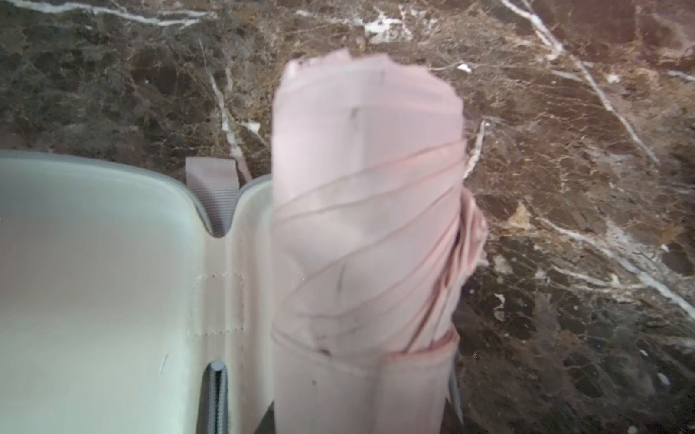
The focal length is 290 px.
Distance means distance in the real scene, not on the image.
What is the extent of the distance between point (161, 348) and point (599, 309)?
0.204 m

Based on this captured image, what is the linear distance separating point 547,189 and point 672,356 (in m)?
0.095

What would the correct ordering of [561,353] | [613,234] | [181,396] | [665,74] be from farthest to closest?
[665,74], [613,234], [561,353], [181,396]

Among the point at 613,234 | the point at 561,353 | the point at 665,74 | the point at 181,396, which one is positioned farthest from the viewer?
the point at 665,74

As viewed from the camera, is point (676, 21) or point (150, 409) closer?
point (150, 409)

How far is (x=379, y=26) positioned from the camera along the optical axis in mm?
210

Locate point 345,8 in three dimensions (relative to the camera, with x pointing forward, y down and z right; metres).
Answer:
(0.216, -0.140, -0.001)

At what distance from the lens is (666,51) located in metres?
0.205

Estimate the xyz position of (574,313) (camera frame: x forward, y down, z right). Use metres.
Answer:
(0.143, 0.046, 0.116)

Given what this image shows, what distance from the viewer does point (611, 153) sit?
0.175m

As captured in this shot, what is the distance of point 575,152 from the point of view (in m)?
0.176

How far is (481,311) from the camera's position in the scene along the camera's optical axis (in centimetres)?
14.3

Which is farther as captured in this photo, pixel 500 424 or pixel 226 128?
pixel 226 128

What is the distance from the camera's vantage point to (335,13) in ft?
0.701

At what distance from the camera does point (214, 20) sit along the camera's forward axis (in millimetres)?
210

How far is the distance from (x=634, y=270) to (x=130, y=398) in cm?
24.2

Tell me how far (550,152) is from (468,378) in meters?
0.134

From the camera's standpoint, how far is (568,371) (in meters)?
0.133

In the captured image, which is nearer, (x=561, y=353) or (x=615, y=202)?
(x=561, y=353)

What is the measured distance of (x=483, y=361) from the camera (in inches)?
5.30

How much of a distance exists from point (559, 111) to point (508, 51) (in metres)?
0.053

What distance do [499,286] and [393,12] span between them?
0.623ft

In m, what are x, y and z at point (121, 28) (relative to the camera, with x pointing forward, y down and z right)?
(0.206, -0.119, -0.152)
